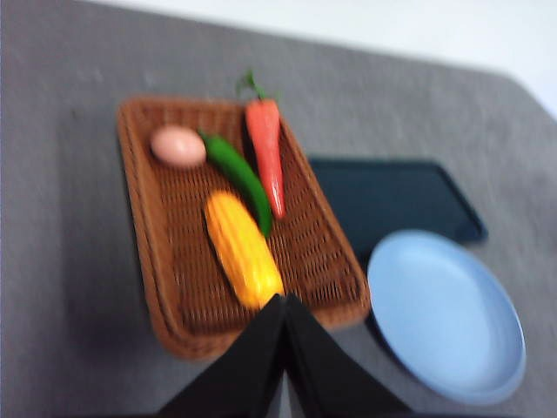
**How far forward of the tool tip is the wicker basket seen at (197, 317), along the tool axis?**
approx. 19.5 centimeters

**If the gripper were to line up with the plate seen at (447, 318), would it shift left or right?**
right

**What horizontal-and-vertical displacement aligns the gripper with the wicker basket?**
left by 7.9 centimeters; down by 14.5 centimeters

